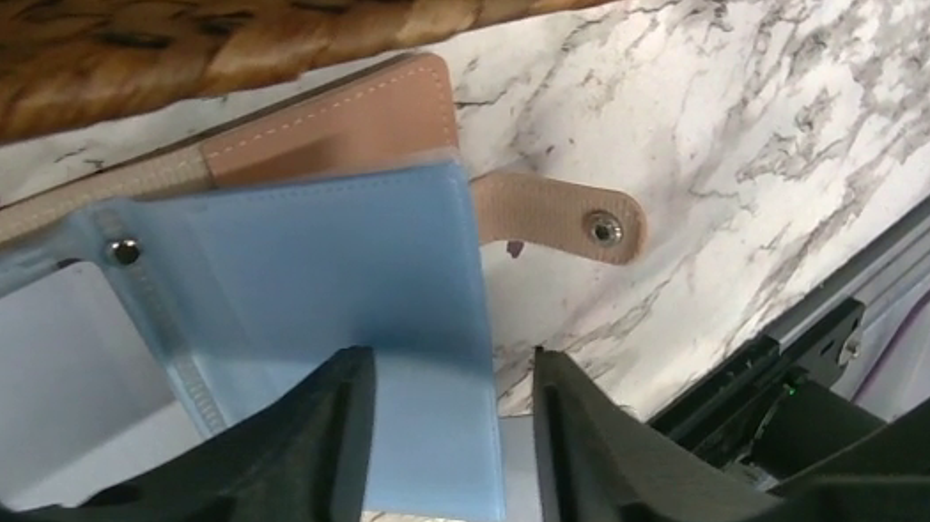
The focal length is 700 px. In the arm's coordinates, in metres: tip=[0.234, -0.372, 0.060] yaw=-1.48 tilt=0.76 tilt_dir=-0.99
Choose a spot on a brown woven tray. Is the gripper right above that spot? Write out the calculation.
Brown woven tray: at (55, 22)
Spot straight below the gripper: (452, 365)
Error right in the picture: about -0.058 m
Error up in the picture: about 0.080 m
Picture right, in the arm's axes = (cos(yaw), sin(yaw)) = (cos(-1.48), sin(-1.48)) = (0.091, -0.996)
Picture up, in the arm's axes = (-sin(yaw), cos(yaw)) = (0.996, 0.091)
Move = error right * picture right + error up * picture up = -0.058 * (0.091, -0.996) + 0.080 * (0.996, 0.091) = (0.074, 0.065) m
Goal = tip + move = (0.234, -0.372) + (0.074, 0.065) = (0.308, -0.307) m
Distance to move = sqrt(0.074^2 + 0.065^2) = 0.098 m
Lined up (within 0.02 m)? 0.098 >= 0.02, so no
